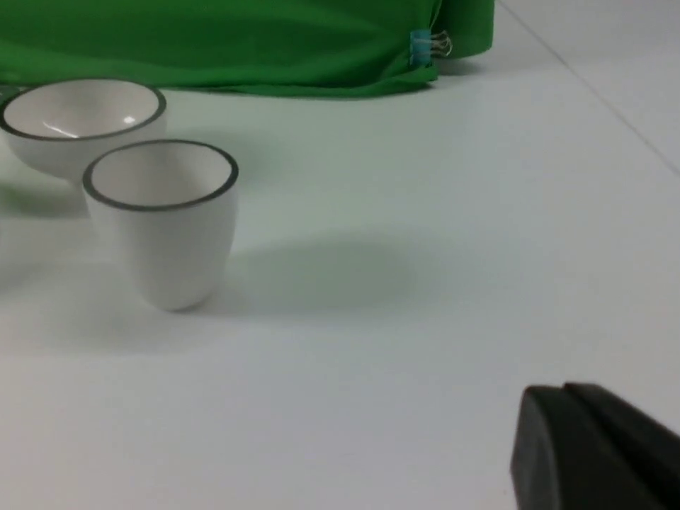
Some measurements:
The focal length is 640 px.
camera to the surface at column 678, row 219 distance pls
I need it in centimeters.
47.6cm.
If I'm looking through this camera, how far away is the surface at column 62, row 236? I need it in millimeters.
418mm.
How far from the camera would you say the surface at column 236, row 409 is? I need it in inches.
12.1in.
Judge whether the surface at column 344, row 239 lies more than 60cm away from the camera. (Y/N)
N.
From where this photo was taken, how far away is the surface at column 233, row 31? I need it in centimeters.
61.0cm.
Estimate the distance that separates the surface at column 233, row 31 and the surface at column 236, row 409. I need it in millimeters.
419mm.
